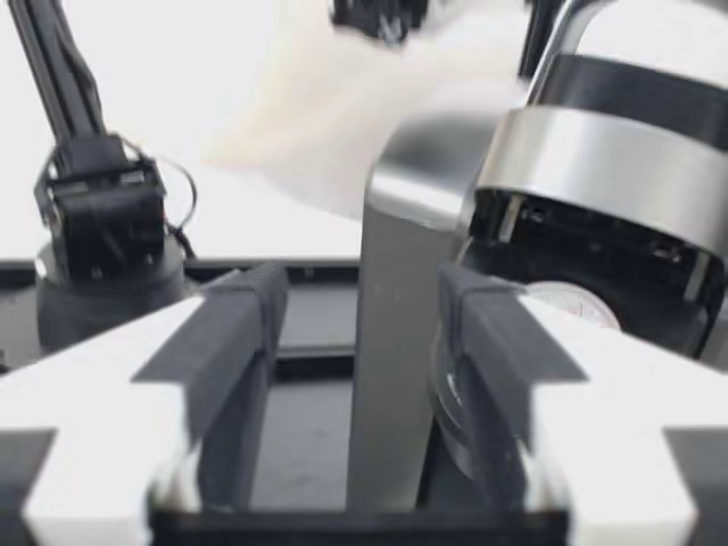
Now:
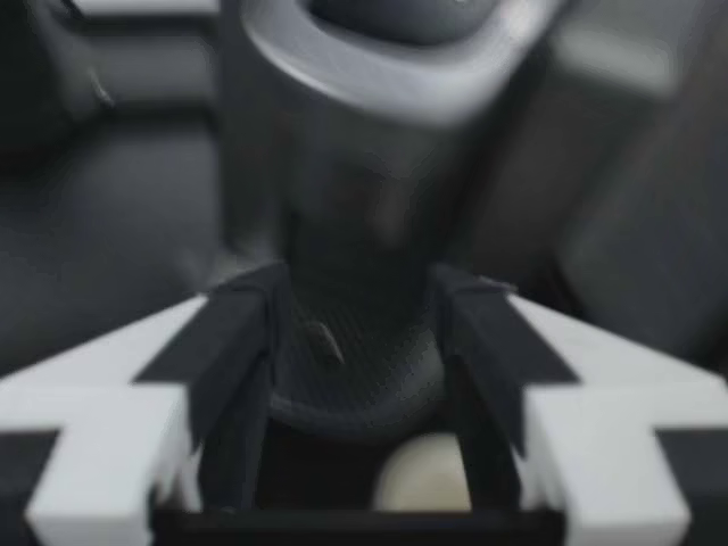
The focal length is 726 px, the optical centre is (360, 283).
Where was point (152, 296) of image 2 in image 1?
out of view
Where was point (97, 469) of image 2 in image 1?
on the gripper
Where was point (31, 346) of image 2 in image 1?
out of view
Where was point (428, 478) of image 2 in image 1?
out of view
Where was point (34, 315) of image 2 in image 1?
out of view
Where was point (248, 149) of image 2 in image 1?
[395, 426]
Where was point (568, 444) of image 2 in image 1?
on the gripper
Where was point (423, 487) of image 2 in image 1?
out of view
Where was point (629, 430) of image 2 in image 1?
on the gripper
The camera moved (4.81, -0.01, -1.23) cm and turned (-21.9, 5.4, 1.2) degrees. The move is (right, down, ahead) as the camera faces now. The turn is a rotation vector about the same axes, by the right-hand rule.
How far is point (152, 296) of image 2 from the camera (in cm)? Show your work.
In image 1: out of view, so can't triangulate
Estimated depth ≈ 52.7 cm
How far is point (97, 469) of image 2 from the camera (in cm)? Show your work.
In image 1: it moves with the camera, so can't triangulate
Estimated depth ≈ 5.9 cm
